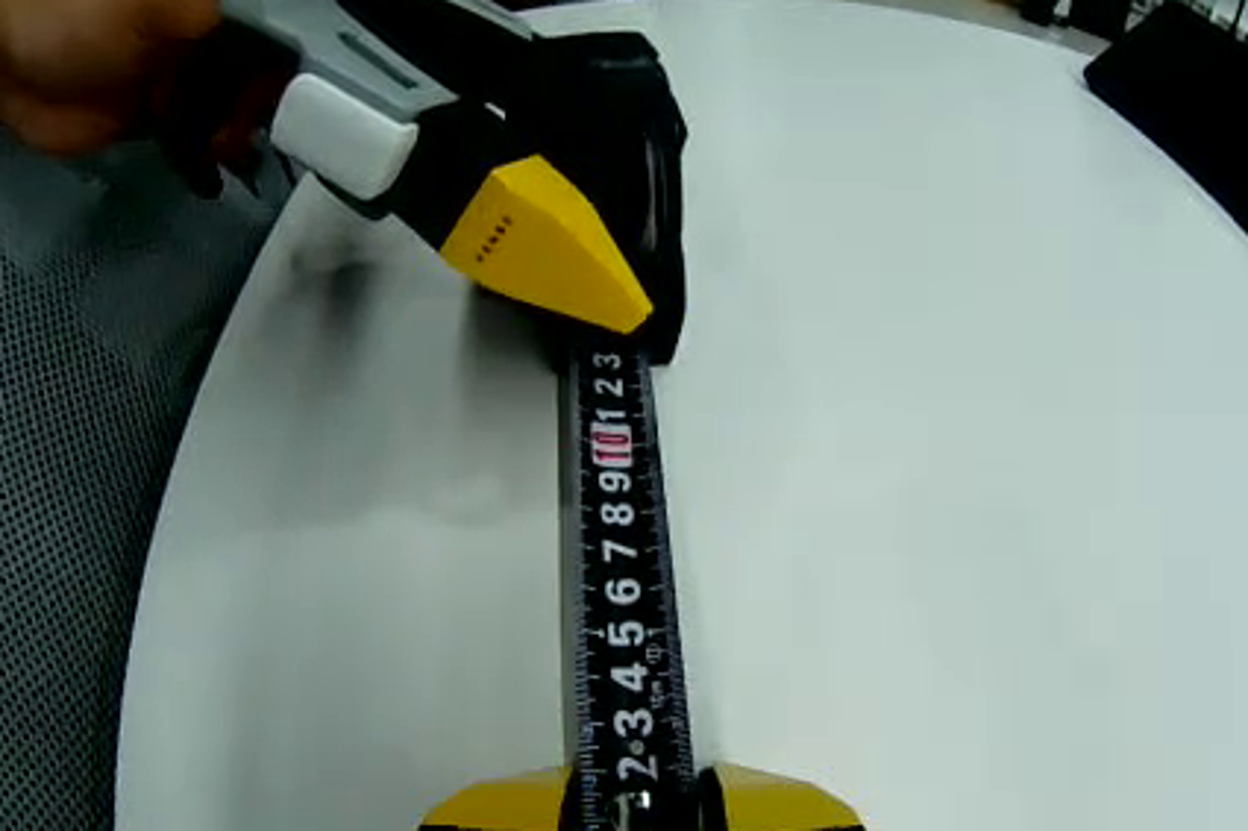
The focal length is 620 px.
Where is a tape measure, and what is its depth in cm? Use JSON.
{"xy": [635, 770], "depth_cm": 11.1}
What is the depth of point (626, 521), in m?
0.143
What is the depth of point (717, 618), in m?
0.144
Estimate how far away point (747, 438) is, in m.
0.169
